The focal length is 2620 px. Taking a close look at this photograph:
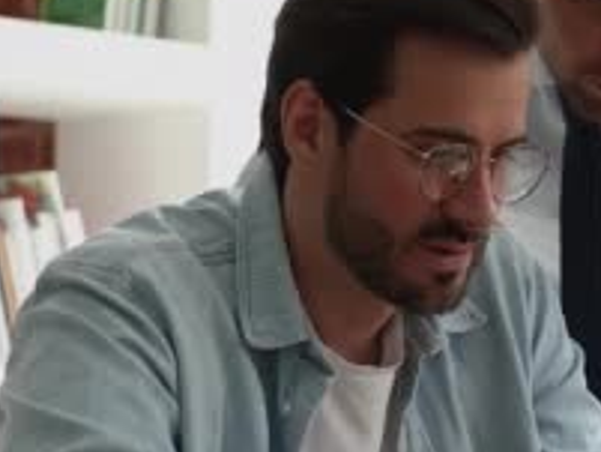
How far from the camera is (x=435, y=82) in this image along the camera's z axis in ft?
5.95

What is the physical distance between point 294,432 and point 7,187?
7.91 ft

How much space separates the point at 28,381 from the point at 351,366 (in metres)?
0.30

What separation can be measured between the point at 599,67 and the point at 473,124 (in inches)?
16.5

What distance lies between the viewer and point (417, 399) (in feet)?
6.21

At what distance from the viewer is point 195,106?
14.0 ft

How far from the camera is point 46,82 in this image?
4.02 m

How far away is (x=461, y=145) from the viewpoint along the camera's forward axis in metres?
1.80

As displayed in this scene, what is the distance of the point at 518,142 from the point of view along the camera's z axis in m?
1.81

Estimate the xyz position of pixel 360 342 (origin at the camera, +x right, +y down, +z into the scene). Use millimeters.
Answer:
(43, 84, 1903)

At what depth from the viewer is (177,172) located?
4.30 metres

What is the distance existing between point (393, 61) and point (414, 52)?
0.02 metres

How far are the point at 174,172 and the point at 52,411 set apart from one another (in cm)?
267

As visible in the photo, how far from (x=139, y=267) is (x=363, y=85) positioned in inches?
8.8

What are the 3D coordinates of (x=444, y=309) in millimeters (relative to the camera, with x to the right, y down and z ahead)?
(99, 58, 1820)

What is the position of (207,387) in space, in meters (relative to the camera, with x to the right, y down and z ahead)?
(-0.06, 0.11, 1.73)

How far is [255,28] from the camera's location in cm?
430

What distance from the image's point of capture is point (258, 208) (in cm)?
185
